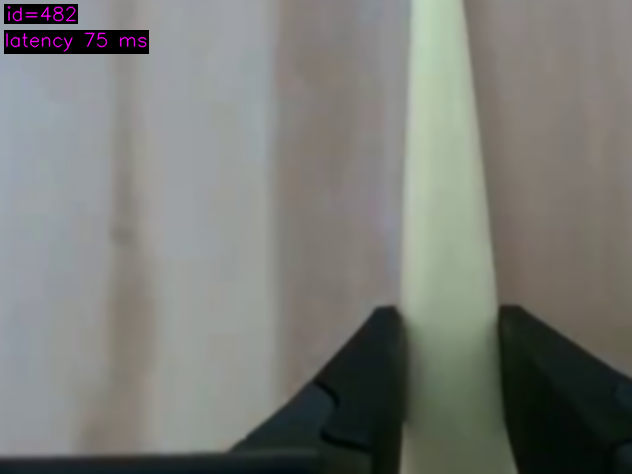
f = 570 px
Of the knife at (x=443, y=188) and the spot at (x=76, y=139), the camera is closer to the knife at (x=443, y=188).
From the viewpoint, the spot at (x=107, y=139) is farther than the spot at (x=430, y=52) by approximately 4.9 cm.
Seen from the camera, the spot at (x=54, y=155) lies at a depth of 17.1 cm.
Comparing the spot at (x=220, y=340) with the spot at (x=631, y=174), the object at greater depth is the spot at (x=220, y=340).
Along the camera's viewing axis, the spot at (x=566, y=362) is 7.6 cm out.
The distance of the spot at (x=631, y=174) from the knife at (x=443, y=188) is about 4.0 cm.
